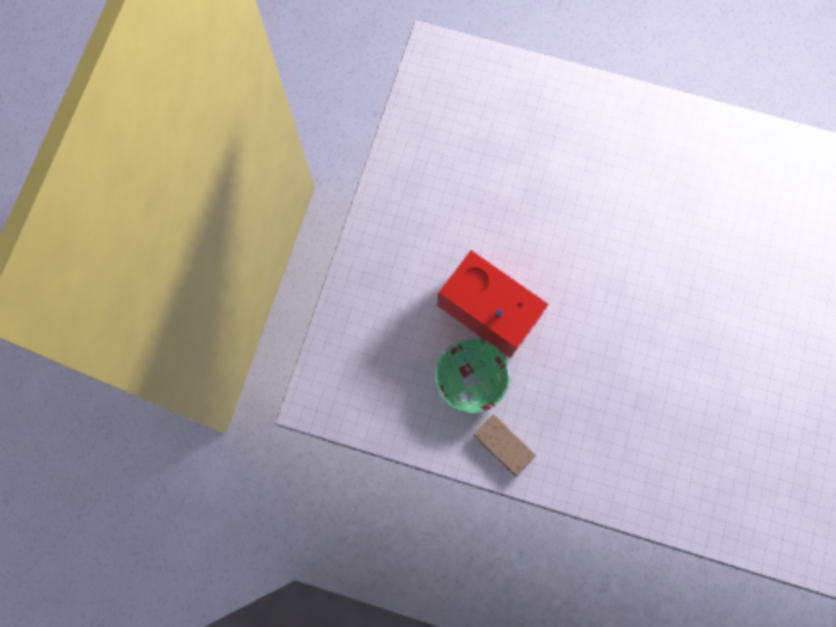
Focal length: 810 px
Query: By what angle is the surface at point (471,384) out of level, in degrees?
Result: 0 degrees
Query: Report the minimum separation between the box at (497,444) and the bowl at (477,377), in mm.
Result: 9 mm
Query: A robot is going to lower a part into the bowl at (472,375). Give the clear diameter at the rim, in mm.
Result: 93 mm
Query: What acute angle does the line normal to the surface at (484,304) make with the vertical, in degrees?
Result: 0 degrees
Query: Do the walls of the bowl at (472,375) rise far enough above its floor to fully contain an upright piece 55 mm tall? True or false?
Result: false
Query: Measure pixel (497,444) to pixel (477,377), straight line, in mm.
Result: 94 mm
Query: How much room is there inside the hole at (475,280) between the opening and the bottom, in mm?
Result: 5 mm
